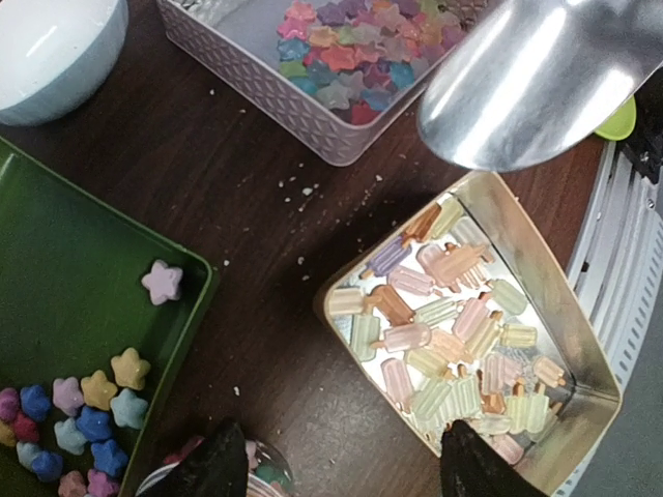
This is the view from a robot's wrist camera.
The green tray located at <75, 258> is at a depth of 16.8 cm.
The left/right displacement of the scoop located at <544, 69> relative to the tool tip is 5.9 cm to the right.
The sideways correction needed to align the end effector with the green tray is 16.1 cm to the left.
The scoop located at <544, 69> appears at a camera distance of 8.1 cm.
